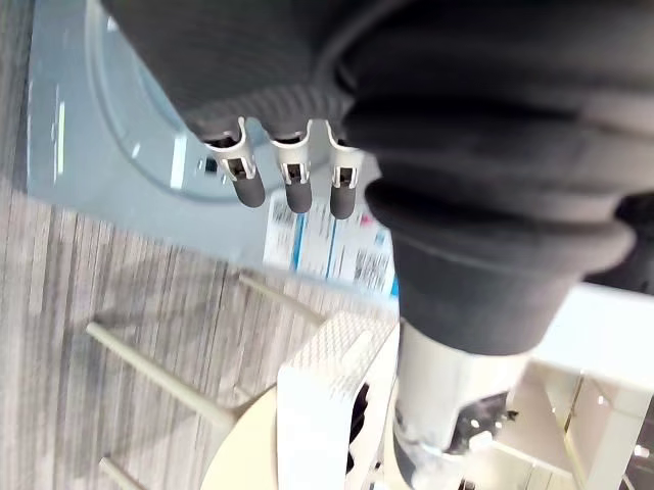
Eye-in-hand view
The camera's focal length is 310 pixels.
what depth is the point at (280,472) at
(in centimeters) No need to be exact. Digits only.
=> 56
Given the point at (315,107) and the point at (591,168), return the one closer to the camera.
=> point at (591,168)
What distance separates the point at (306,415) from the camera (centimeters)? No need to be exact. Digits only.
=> 49
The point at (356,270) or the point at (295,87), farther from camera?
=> point at (356,270)
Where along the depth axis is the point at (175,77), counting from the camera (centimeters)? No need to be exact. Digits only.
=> 7
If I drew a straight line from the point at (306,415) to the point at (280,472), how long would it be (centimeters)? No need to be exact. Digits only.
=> 16
